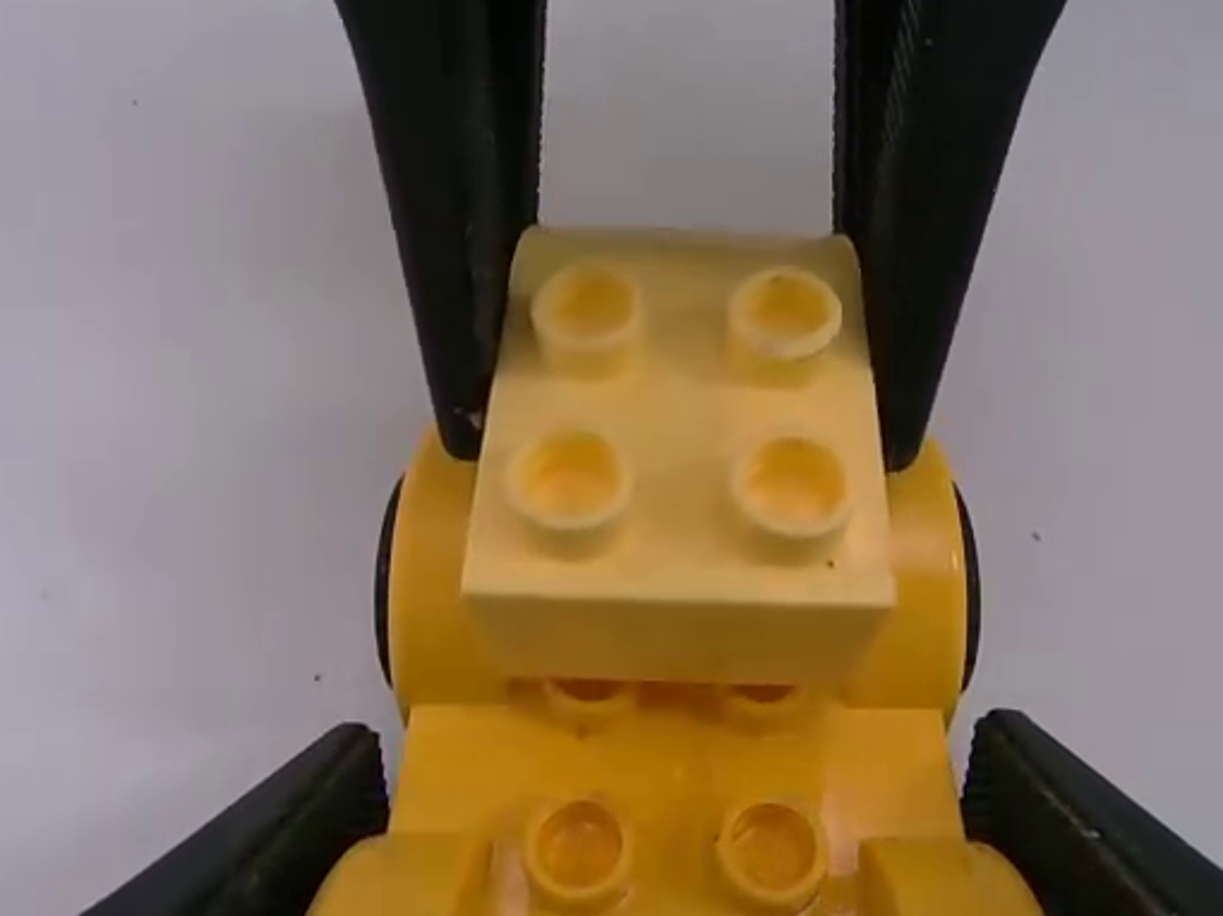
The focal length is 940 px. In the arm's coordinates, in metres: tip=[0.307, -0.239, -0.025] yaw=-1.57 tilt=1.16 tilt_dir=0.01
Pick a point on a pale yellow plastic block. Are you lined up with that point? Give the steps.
Pale yellow plastic block: at (679, 411)
Going straight down, the gripper lands at: (675, 770)
Error right in the image: about 0.002 m
Error up in the image: about 0.018 m
Image right, in the arm's axes = (cos(yaw), sin(yaw)) = (cos(-1.57), sin(-1.57)) = (0.001, -1.000)
Image up, in the arm's axes = (-sin(yaw), cos(yaw)) = (1.000, 0.001)
Move = error right * image right + error up * image up = 0.002 * (0.001, -1.000) + 0.018 * (1.000, 0.001) = (0.018, -0.002) m
New position = tip + move = (0.307, -0.239) + (0.018, -0.002) = (0.325, -0.241) m
Length of the move = sqrt(0.018^2 + (-0.002)^2) = 0.018 m
Lined up (within 0.02 m)? 0.018 < 0.02, so yes
